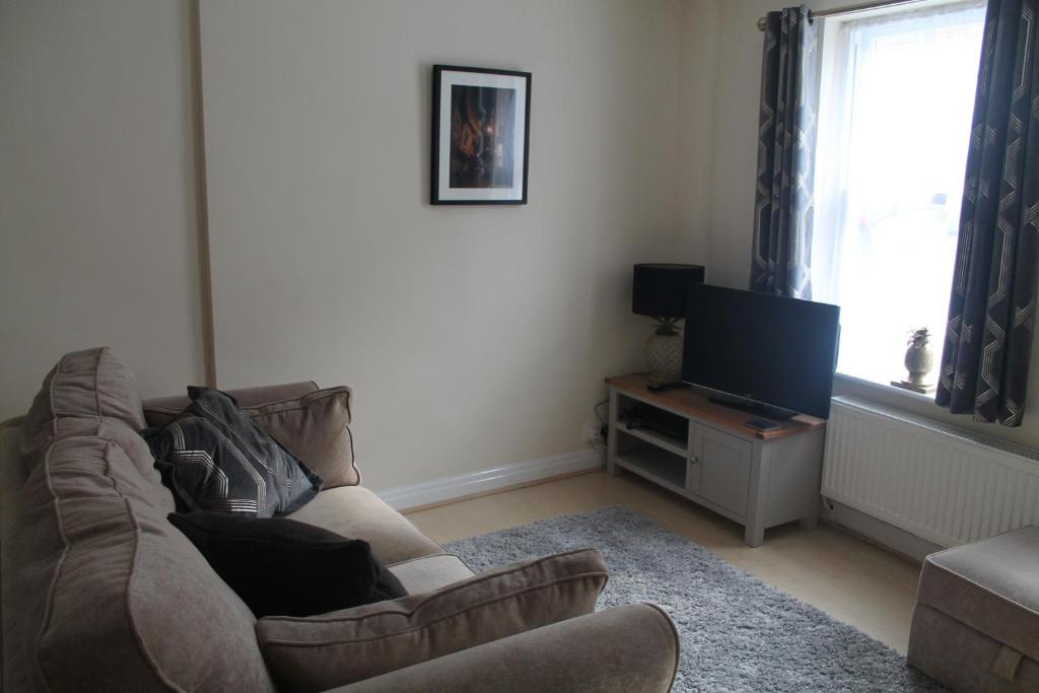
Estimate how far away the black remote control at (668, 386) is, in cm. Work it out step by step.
Opposite edges: (647, 389), (686, 383)
Physical span parallel to the image plane ≈ 19.0 cm
Apparent span = √((686 - 647)² + (389 - 383)²) = 39 px
Focal length ≈ 860 px
Depth = focal length · physical span / apparent span = 860 · 19.0 / 39 = 419.0 cm
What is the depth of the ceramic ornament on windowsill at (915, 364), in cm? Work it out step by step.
Opposite edges: (927, 328), (903, 388)
Physical span parallel to the image plane ≈ 25.7 cm
Apparent span = √((927 - 903)² + (388 - 328)²) = 65 px
Depth = focal length · physical span / apparent span = 860 · 25.7 / 65 = 340.0 cm
